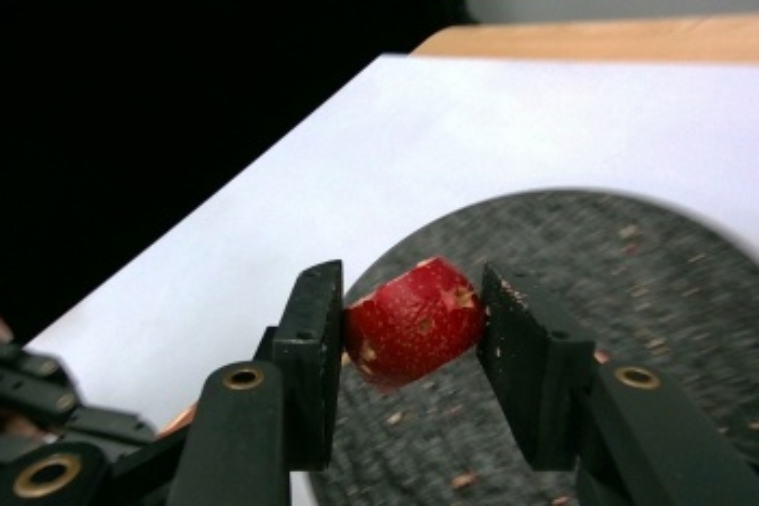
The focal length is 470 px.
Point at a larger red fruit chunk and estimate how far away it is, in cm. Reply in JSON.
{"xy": [416, 323], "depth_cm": 9.3}
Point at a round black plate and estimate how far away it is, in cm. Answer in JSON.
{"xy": [680, 305], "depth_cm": 19.3}
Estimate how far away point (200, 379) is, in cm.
32.2
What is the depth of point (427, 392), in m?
0.226
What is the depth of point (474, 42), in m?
0.510
